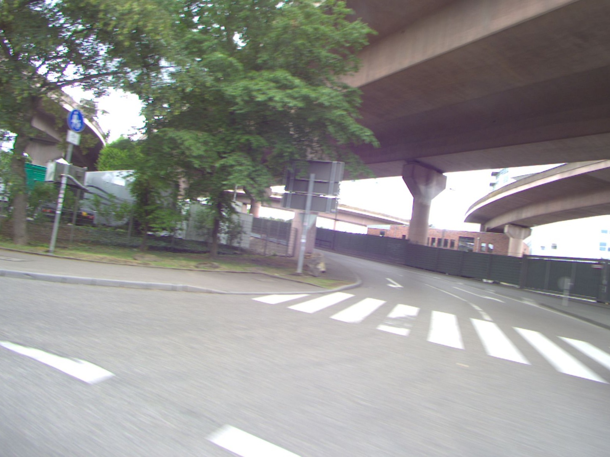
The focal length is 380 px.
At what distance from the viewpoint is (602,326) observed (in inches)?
452

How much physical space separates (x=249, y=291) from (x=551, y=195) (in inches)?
2025

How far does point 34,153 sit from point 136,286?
59733mm

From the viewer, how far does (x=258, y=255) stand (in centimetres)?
2328

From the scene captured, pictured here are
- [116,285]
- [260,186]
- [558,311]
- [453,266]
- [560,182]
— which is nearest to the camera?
[116,285]

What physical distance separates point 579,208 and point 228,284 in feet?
158

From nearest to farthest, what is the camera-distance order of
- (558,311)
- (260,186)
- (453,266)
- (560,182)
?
(260,186), (558,311), (453,266), (560,182)

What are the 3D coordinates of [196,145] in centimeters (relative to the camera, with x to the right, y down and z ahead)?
(-357, -264, 1262)

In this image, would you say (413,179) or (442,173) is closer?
(413,179)

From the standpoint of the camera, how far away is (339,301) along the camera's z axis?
983cm

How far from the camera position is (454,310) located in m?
10.7

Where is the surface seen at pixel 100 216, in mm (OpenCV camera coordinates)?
(-9925, -576, 18711)

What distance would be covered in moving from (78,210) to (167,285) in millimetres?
11099

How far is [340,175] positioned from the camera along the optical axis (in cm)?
1461

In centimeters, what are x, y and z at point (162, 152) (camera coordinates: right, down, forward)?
(-479, -248, 1298)

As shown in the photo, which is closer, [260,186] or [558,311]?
[260,186]

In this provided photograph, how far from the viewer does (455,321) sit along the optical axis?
8912 millimetres

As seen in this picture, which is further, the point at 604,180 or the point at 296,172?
the point at 604,180

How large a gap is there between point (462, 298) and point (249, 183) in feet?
30.7

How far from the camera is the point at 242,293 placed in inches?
354

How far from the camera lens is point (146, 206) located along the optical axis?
58.2ft

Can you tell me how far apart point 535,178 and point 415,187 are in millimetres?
19982

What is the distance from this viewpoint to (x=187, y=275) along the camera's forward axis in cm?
1006
